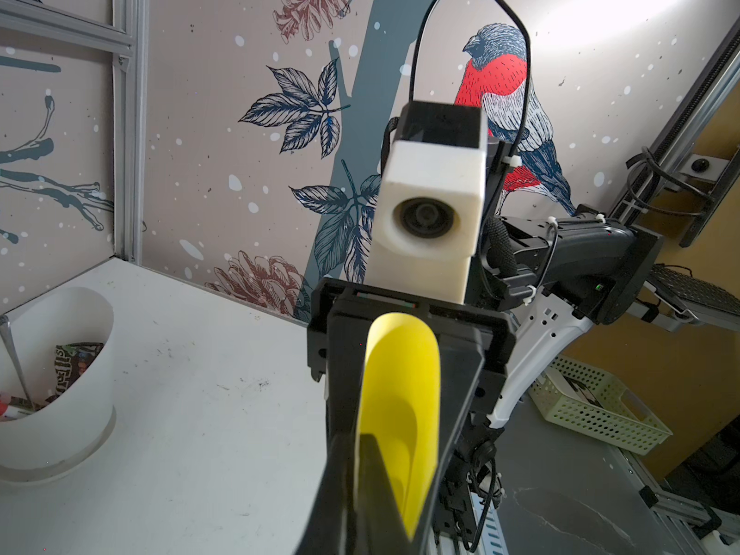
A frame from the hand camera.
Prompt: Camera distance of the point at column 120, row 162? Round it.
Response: Approx. 65 centimeters

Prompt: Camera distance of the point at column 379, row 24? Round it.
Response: Approx. 55 centimeters

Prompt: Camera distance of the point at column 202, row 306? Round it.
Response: Approx. 67 centimeters

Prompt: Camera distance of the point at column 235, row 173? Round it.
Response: Approx. 67 centimeters

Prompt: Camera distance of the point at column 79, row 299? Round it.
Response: Approx. 36 centimeters

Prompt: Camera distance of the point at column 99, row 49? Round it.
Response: Approx. 55 centimeters

